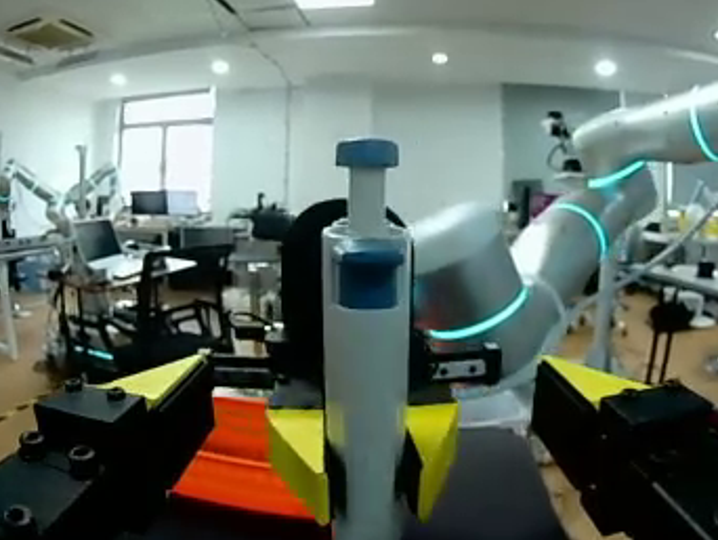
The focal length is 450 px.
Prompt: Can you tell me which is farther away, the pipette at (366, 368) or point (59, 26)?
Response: point (59, 26)

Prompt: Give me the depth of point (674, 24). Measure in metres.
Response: 2.688

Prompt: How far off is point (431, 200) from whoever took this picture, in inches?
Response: 203.9

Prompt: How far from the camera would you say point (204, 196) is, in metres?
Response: 5.460

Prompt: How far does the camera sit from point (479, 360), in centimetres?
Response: 21.5

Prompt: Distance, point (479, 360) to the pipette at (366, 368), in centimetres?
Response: 11.3

